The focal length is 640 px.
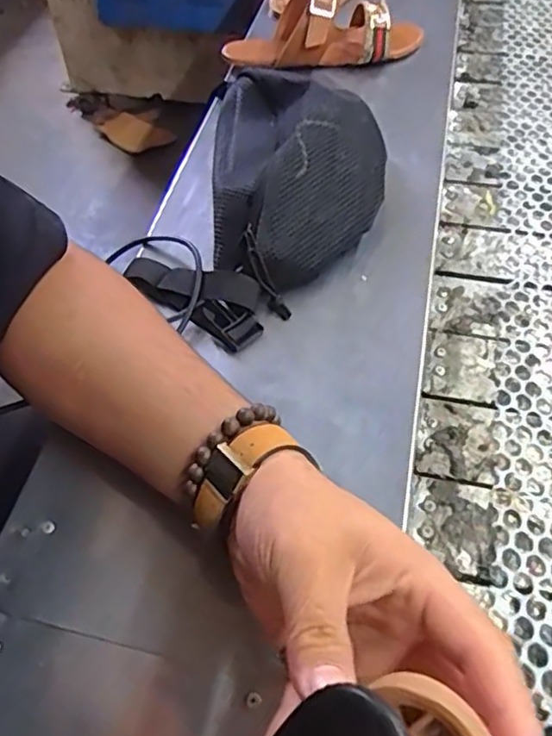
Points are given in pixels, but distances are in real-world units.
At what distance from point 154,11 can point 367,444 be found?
167.7 centimetres

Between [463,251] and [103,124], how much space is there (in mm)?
1719

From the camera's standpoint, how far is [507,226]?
1.956 ft

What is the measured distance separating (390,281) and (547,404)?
0.489 feet

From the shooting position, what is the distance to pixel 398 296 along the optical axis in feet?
1.672

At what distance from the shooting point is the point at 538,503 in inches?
16.74

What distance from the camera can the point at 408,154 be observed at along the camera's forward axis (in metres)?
0.612

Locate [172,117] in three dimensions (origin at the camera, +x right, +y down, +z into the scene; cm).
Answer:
(-32.9, -79.1, 199.5)

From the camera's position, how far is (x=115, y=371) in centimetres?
37.4

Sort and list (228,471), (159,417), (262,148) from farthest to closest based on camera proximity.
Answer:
(262,148), (159,417), (228,471)

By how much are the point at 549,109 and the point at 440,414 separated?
443mm

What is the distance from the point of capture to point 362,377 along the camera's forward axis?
0.461 meters

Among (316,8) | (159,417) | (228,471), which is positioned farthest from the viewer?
(316,8)

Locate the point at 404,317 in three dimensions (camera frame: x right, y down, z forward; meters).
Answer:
(0.099, -0.039, 0.499)

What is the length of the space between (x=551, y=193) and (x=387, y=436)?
0.339 m

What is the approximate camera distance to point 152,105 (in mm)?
2007

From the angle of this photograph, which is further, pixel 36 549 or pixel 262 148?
pixel 262 148

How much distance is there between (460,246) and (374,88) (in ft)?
0.774

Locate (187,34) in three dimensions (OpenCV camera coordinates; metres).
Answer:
(-0.263, -0.989, 1.877)

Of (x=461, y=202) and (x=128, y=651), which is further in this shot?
(x=461, y=202)

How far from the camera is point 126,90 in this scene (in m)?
2.030

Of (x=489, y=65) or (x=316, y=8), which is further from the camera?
(x=489, y=65)

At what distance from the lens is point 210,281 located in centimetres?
49.4
